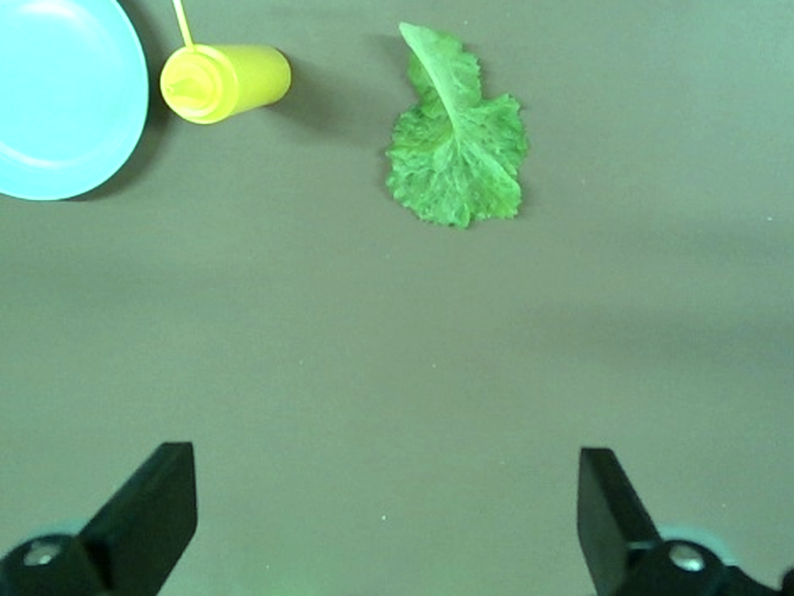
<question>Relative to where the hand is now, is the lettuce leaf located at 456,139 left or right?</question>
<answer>right</answer>
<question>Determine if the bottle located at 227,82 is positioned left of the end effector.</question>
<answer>Yep.</answer>
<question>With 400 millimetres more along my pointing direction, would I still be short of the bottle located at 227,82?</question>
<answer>Nope.</answer>
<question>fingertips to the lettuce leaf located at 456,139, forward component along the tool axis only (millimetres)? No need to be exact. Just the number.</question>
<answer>365</answer>
